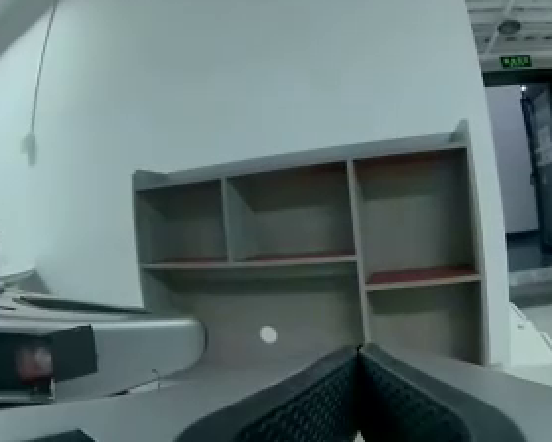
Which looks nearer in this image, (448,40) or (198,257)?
(448,40)

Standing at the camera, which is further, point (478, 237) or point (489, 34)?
point (489, 34)

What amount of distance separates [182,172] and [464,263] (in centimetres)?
80.4

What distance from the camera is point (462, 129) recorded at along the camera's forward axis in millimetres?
492

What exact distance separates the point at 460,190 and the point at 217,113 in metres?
0.69

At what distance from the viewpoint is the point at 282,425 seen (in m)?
0.07

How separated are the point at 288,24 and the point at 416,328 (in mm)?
883

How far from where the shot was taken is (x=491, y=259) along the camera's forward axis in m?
0.56

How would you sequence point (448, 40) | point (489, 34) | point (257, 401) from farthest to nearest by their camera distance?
point (489, 34) → point (448, 40) → point (257, 401)

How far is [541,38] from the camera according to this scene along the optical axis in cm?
161.0

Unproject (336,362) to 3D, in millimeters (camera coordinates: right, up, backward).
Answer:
(19, -49, -98)

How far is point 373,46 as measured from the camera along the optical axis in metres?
0.66

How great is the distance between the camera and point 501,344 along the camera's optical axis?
551 millimetres

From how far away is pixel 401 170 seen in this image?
0.62m

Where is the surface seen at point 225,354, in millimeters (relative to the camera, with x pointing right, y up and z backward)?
(-156, -380, -858)

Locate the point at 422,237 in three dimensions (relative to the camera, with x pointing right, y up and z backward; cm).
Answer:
(32.5, -4.3, -61.0)

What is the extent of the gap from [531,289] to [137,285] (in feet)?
9.51

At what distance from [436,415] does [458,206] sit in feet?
2.06

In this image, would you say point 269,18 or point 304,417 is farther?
point 269,18

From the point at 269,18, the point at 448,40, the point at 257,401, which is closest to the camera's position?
the point at 257,401

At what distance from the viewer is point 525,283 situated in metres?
2.09

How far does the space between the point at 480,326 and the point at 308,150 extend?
57.4 cm

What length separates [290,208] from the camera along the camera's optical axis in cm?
74.8
